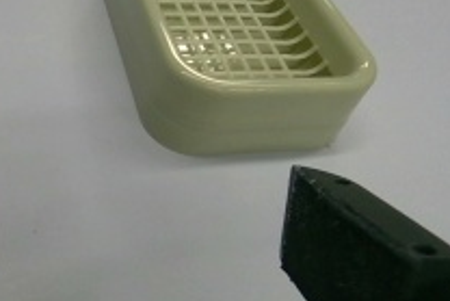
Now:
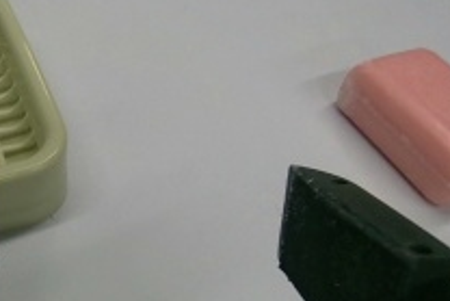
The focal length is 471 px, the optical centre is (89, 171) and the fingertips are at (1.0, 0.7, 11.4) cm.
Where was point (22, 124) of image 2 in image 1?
[309, 54]
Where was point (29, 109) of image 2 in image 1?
[320, 39]
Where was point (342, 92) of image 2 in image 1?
out of view
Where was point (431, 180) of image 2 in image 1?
out of view
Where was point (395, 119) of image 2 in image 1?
out of view
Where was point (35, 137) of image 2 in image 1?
[328, 65]
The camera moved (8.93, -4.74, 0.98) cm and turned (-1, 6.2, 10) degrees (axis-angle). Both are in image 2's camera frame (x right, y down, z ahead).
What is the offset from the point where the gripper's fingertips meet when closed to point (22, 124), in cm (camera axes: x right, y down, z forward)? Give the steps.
Same point in image 1: (309, 54)
Lens distortion: small
With the camera's turn undone = (309, 54) rotated by (1, -6.2, -10) degrees = (228, 19)
Shift in x = 228 - 22 = 206 px
Pixels from centre = 228 - 89 = 139 px
Depth = (focal length * move right - pixels from centre * move ahead) / shift = (471 * 8.93 - 139 * 0.98) / 206 = (4206.03 - 136.22) / 206 = 4069.81 / 206 = 19.8 cm
Right of the camera = (x - centre x) * depth / focal length = (22 - 89) * 19.8 / 471 = -2.8 cm
Down from the camera = (y - centre y) * depth / focal length = (124 - 171) * 19.8 / 471 = -2.0 cm
From the fingertips = (right, down, depth) - fingertips = (-2.8, -2.0, 19.8) - (1.0, 0.7, 11.4) = (-3.8, -2.7, 8.4) cm
Between the fingers? no
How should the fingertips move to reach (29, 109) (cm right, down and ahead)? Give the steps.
Same point in image 1: (320, 39)
Lens distortion: small
With the camera's turn undone = (320, 39) rotated by (1, -6.2, -10) degrees = (235, 3)
Shift in x = 235 - 29 = 206 px
Pixels from centre = 235 - 89 = 146 px
Depth = (focal length * move right - pixels from centre * move ahead) / shift = (471 * 8.93 - 146 * 0.98) / 206 = (4206.03 - 143.08) / 206 = 4062.95 / 206 = 19.7 cm
Right of the camera = (x - centre x) * depth / focal length = (29 - 89) * 19.7 / 471 = -2.5 cm
Down from the camera = (y - centre y) * depth / focal length = (109 - 171) * 19.7 / 471 = -2.6 cm
From the fingertips = (right, down, depth) - fingertips = (-2.5, -2.6, 19.7) - (1.0, 0.7, 11.4) = (-3.5, -3.3, 8.3) cm
Between the fingers? no
